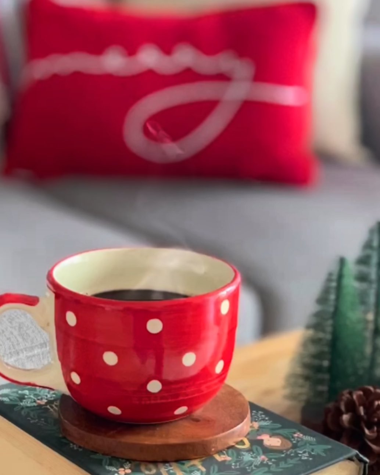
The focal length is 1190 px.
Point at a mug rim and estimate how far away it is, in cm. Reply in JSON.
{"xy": [137, 303], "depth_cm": 64.3}
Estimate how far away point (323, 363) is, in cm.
81.9
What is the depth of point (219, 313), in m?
0.66
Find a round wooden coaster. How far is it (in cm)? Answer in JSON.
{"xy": [161, 437], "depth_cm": 66.2}
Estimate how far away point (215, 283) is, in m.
0.70
